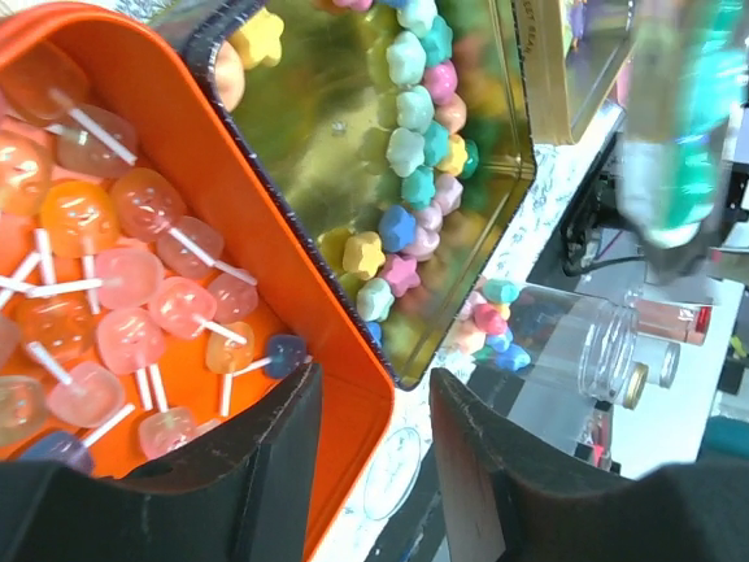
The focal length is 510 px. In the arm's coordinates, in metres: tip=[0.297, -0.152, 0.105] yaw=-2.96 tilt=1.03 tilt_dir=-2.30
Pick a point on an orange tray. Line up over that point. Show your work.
Orange tray: at (139, 78)
Spot straight below the gripper: (213, 323)
Gap right in the image ~ -0.034 m
Gap up in the image ~ 0.080 m
Image right, in the arm's axes = (cos(yaw), sin(yaw)) = (cos(-2.96), sin(-2.96)) = (-0.984, -0.181)
Image up, in the arm's axes = (-sin(yaw), cos(yaw)) = (0.181, -0.984)
Move = gap right * image right + gap up * image up = -0.034 * (-0.984, -0.181) + 0.080 * (0.181, -0.984) = (0.048, -0.073) m
New position = tip + move = (0.297, -0.152) + (0.048, -0.073) = (0.345, -0.225) m
Distance to move = sqrt(0.048**2 + (-0.073)**2) = 0.087 m
Lined up already (within 0.02 m)? 0.087 >= 0.02, so no
